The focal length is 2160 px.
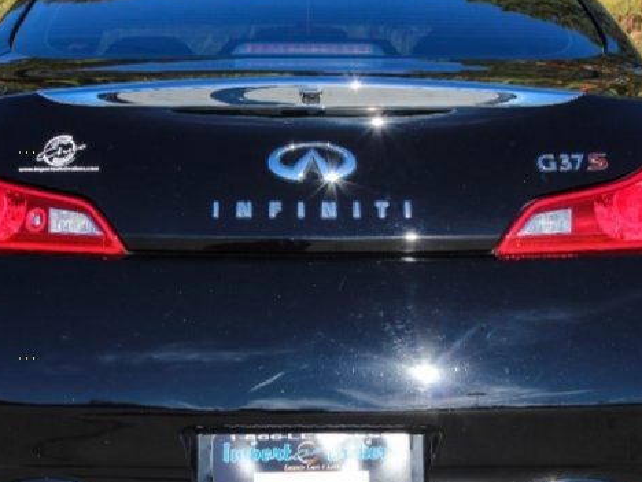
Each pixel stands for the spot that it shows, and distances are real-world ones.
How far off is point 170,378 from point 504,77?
0.97 m

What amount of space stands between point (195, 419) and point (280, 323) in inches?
9.3

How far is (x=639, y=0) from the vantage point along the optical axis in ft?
66.5

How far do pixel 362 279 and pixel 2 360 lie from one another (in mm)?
688

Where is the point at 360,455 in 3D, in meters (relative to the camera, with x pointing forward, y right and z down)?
(4.00, 0.07, 0.40)

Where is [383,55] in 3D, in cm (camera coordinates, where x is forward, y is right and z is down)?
(464, 13, -40)

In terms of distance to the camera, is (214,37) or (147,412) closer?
(147,412)

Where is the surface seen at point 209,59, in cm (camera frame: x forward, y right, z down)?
(453, -23, -38)

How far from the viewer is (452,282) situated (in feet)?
13.1

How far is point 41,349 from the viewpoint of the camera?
13.1 feet

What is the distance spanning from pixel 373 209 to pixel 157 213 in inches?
16.0

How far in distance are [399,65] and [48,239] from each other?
864mm

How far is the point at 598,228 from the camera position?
4.08 meters

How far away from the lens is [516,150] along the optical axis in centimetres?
410

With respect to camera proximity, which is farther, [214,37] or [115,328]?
[214,37]

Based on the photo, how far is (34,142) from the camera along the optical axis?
13.5 feet

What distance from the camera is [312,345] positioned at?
13.0 ft

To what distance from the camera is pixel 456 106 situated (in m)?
4.15

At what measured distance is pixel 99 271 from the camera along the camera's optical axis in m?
4.03

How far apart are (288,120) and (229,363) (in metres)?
0.49

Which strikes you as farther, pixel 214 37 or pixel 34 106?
pixel 214 37
